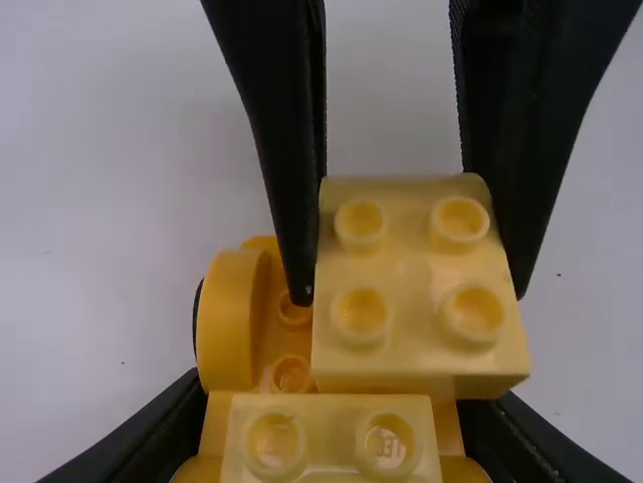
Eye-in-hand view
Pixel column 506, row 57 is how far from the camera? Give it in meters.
0.086 m from the camera.
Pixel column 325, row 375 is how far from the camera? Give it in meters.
0.061 m from the camera.
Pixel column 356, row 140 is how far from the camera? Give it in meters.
0.157 m from the camera.
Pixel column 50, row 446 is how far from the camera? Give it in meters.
0.097 m from the camera.
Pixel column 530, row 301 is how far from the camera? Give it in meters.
0.115 m from the camera.
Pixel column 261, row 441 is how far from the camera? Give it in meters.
0.061 m from the camera.
